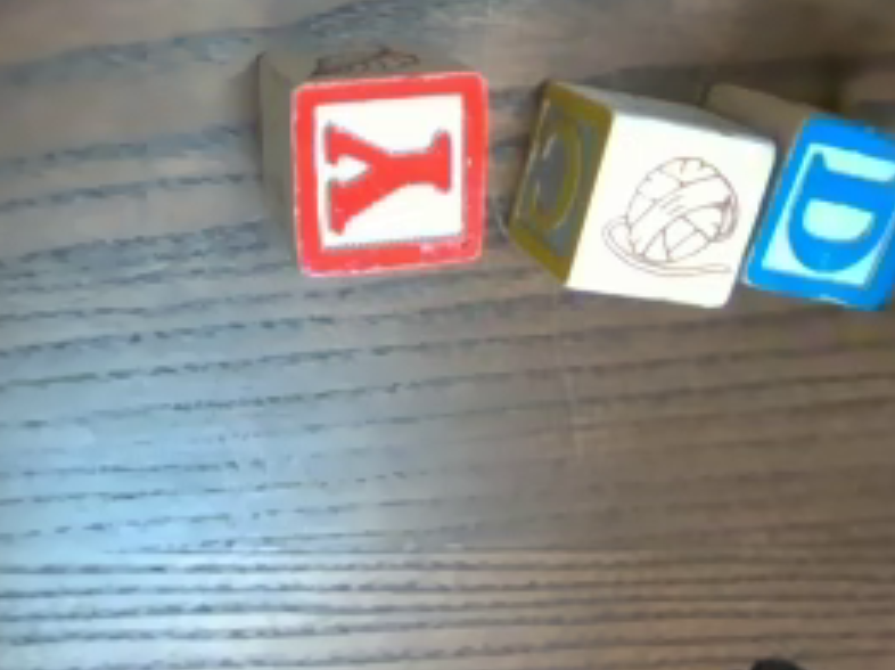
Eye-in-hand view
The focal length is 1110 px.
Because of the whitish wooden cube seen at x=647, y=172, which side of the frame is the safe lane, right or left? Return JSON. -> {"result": "left"}
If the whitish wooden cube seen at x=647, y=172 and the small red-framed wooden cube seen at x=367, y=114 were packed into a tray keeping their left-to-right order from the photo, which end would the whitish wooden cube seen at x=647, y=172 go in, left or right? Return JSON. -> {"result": "right"}
